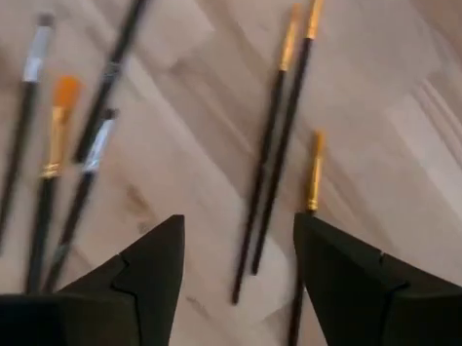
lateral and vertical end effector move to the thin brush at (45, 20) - left by 10.4 centimeters, up by 7.2 centimeters
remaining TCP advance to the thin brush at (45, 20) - 9.4 centimeters
